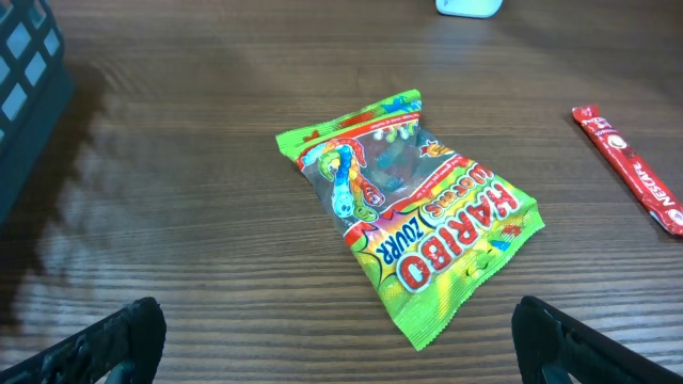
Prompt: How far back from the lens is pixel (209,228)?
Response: Approximately 25.2 centimeters.

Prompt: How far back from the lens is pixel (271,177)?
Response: Approximately 28.3 centimeters.

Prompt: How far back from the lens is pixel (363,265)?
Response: Approximately 23.3 centimeters.

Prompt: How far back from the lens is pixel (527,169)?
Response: Approximately 31.7 centimeters.

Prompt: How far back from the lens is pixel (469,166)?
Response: Approximately 26.5 centimeters.

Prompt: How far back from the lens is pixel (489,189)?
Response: Approximately 25.4 centimeters.

